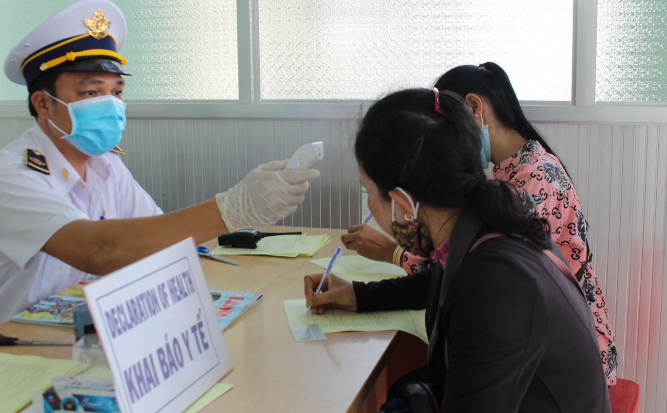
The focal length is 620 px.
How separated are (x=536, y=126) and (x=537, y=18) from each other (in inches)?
14.4

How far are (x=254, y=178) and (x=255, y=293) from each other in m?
0.36

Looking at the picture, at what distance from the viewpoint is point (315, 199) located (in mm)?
2384

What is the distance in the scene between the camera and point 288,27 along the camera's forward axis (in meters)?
2.36

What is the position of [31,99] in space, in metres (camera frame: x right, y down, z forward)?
(-0.83, -0.30, 1.70)

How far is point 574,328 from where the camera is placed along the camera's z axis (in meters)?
0.94

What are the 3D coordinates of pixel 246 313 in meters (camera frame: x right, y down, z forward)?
(-0.19, 0.23, 1.37)

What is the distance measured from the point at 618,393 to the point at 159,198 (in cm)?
180

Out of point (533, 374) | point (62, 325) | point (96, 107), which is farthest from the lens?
point (96, 107)

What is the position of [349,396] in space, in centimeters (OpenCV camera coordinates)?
(2, 30, 97)

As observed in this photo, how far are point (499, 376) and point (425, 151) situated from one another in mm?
377

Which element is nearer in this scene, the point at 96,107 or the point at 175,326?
the point at 175,326

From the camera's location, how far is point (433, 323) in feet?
4.01

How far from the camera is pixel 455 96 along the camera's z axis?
3.70ft

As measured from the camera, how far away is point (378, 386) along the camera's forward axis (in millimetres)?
1657

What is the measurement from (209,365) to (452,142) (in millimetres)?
539

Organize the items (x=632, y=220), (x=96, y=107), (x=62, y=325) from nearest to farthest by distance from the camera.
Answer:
(x=62, y=325) → (x=96, y=107) → (x=632, y=220)

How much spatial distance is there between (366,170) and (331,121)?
4.02 ft

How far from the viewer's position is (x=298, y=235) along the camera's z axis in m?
2.11

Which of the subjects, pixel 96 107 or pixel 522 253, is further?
pixel 96 107

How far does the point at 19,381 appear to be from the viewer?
0.99 m

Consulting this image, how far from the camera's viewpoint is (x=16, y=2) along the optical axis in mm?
2641

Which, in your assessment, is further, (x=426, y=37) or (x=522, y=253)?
(x=426, y=37)
